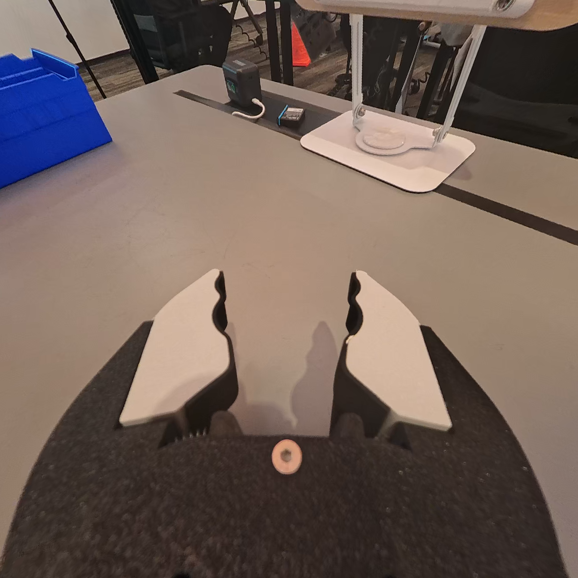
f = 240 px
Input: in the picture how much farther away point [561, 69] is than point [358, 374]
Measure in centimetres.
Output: 62.5
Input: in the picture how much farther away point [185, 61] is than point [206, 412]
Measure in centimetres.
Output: 187.1
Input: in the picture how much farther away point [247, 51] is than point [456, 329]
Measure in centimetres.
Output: 330.3
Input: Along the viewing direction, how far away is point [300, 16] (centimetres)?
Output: 201.6
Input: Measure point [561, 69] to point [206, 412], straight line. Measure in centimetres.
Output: 121.8
